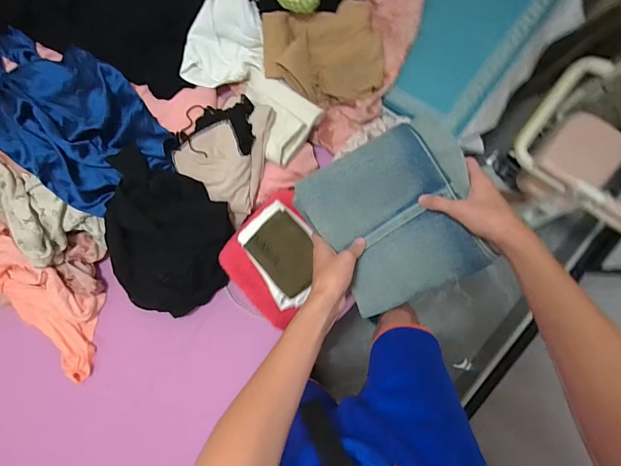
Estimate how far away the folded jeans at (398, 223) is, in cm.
50.5
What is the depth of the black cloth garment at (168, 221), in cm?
83.9
